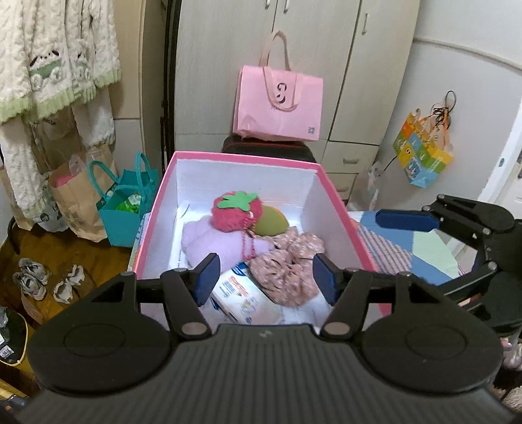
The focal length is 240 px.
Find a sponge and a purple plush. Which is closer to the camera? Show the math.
Sponge: at (272, 222), depth ≈ 31.5 cm
Purple plush: at (202, 239), depth ≈ 26.8 cm
Depths: 26.8 < 31.5
Closer: purple plush
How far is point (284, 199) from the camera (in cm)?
37.2
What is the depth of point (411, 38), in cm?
82.4
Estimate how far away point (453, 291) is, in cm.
10.4
